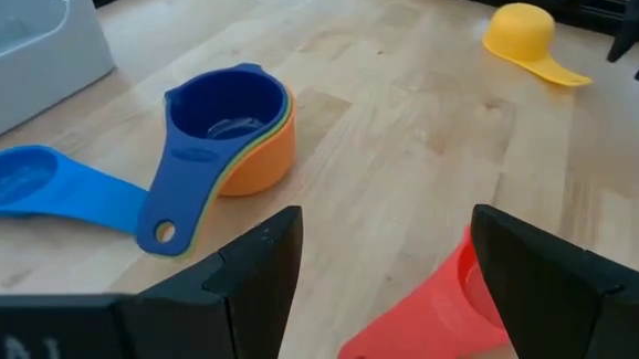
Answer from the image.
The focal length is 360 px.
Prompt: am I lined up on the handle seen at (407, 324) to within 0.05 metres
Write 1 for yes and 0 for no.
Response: 0

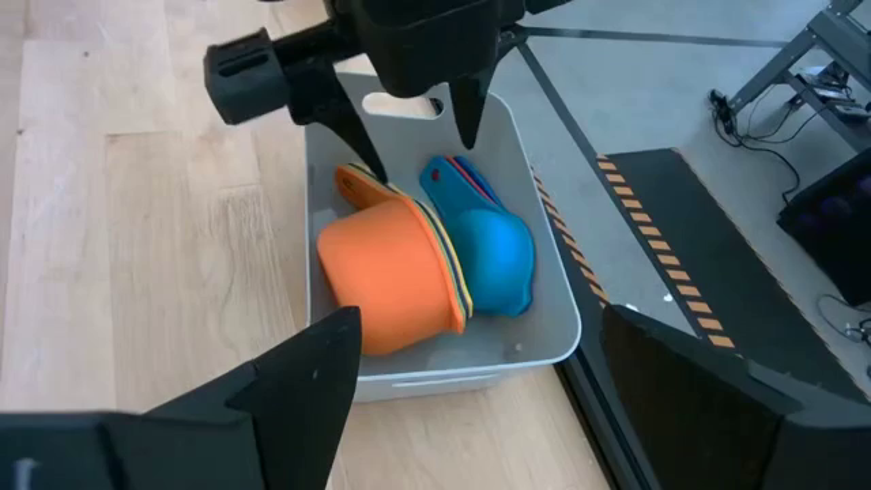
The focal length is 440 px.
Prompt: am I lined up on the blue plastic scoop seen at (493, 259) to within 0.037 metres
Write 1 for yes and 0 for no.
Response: 0

